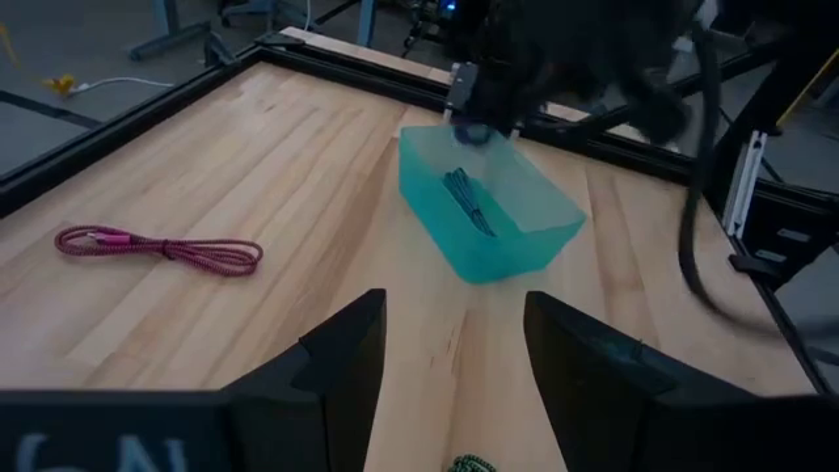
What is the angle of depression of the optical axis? 40 deg
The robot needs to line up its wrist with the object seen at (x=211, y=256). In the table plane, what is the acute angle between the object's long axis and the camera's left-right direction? 0 deg
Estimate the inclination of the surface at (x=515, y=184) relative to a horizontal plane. 88 deg
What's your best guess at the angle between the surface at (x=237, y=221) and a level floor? 0 deg
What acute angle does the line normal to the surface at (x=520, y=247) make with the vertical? 89 deg
